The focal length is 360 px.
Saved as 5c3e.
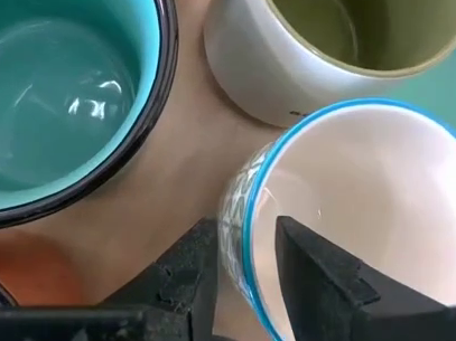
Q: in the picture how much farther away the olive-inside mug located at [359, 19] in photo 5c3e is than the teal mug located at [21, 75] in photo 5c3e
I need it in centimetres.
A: 5.2
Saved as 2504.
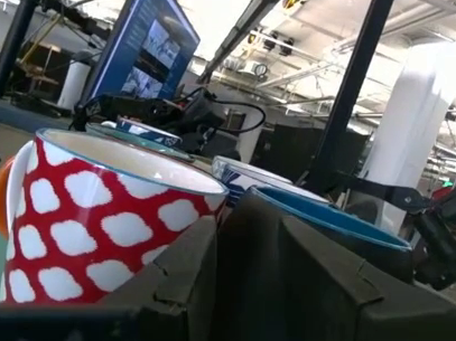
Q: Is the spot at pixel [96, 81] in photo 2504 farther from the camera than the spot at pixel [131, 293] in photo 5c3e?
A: yes
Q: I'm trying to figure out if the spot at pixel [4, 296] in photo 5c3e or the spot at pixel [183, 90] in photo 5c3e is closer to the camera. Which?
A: spot at pixel [4, 296] in photo 5c3e
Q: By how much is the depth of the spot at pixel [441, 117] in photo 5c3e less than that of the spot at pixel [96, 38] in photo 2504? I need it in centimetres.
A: 91.9
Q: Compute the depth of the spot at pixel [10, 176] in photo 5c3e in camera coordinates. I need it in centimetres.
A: 17.3
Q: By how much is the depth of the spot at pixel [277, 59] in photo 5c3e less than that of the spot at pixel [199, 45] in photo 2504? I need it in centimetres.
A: 144.8
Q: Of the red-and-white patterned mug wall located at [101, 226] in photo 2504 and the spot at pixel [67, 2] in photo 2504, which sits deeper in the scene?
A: spot at pixel [67, 2] in photo 2504
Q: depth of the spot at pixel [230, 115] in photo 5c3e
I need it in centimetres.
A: 20.9
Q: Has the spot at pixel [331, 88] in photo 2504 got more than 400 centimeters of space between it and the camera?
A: yes
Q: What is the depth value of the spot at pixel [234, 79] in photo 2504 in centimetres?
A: 562.1
